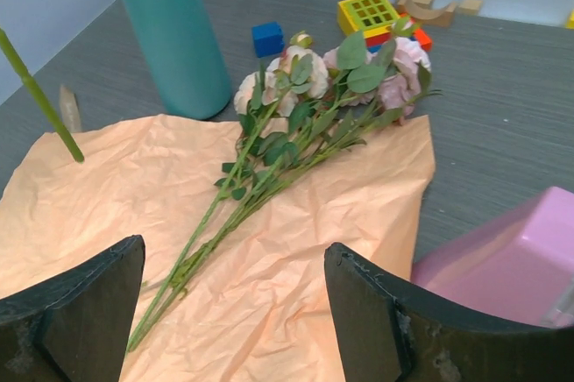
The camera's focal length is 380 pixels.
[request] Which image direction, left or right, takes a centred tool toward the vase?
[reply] left
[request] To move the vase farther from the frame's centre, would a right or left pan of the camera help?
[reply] right
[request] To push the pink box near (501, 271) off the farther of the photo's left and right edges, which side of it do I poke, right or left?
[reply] right
